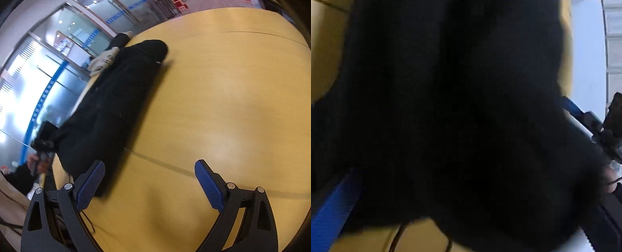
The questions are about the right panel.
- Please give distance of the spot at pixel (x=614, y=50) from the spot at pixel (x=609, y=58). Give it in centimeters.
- about 7.1 centimeters
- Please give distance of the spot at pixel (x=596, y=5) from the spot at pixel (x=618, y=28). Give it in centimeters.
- about 27.0 centimeters
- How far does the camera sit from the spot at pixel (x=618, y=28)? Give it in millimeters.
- about 1495 millimeters
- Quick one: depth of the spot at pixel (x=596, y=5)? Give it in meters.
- about 1.575 meters
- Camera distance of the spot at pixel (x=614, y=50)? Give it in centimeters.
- about 152.5 centimeters
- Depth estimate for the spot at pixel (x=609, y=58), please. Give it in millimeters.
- about 1546 millimeters
